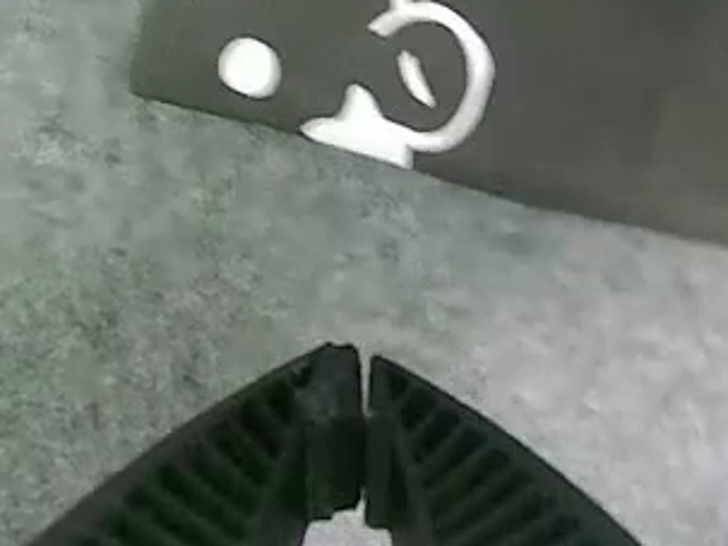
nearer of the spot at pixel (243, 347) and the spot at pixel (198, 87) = The spot at pixel (198, 87).
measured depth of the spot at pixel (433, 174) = 227 mm.
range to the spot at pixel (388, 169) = 241 mm.
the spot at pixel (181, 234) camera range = 243 mm.
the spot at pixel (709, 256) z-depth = 254 mm.
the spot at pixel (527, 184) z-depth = 226 mm.
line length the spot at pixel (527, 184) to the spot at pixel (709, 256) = 57 mm.
